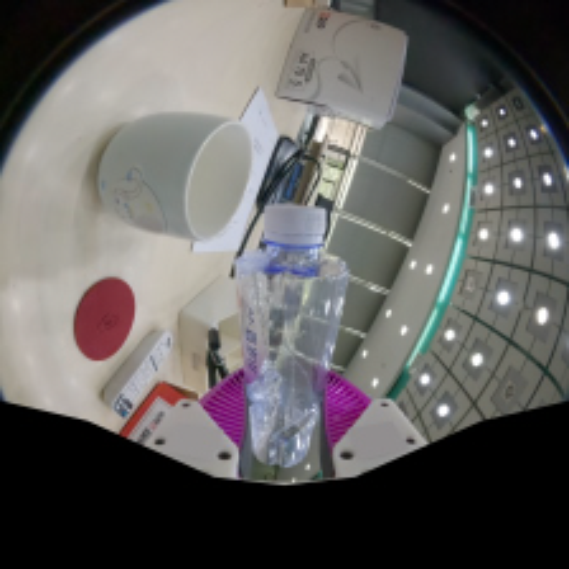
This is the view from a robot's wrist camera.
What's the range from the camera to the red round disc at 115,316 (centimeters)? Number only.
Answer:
17.5
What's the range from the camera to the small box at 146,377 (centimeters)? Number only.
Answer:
22.3
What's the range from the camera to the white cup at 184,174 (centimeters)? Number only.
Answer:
8.7
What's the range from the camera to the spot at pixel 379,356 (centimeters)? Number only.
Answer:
433.2
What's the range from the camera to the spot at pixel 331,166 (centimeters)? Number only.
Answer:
433.1
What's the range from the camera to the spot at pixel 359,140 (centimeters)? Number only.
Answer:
400.6
